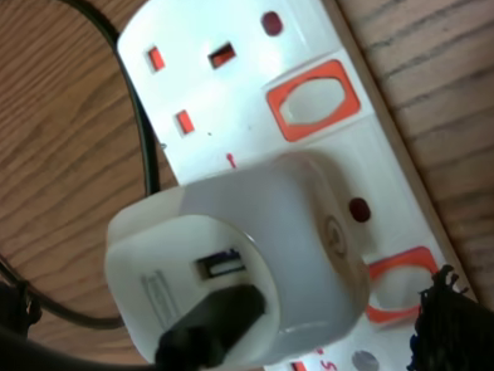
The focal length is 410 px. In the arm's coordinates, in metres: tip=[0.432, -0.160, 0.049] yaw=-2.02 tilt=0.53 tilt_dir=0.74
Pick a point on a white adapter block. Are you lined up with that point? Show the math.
White adapter block: pixel (254, 244)
Going straight down, the gripper lands at: (224, 305)
Offset right in the image ~ 0.009 m
Offset up in the image ~ 0.019 m
Image right, in the arm's axes = (cos(yaw), sin(yaw)) = (cos(-2.02), sin(-2.02)) = (-0.434, -0.901)
Image up, in the arm's axes = (-sin(yaw), cos(yaw)) = (0.901, -0.434)
Move = offset right * image right + offset up * image up = 0.009 * (-0.434, -0.901) + 0.019 * (0.901, -0.434) = (0.013, -0.016) m
New position = tip + move = (0.432, -0.160) + (0.013, -0.016) = (0.445, -0.176) m
Distance to move = sqrt(0.013**2 + (-0.016)**2) = 0.021 m
Lined up (within 0.02 m)? 0.021 >= 0.02, so no
